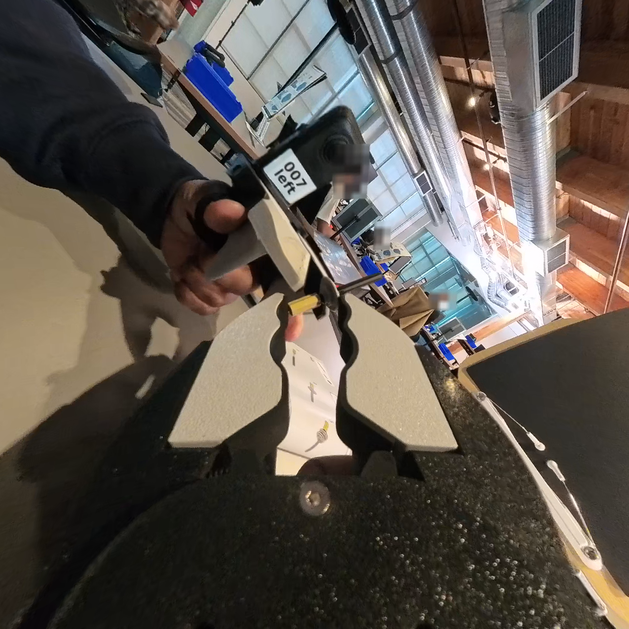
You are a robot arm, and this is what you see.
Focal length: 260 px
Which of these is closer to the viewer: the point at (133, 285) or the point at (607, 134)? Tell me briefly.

It's the point at (133, 285).

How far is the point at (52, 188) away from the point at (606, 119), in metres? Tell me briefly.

I get 4.468 m.

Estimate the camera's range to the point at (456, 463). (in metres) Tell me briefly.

Roughly 0.060 m from the viewpoint.

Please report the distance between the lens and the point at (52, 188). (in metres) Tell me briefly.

Depth: 0.220 m.

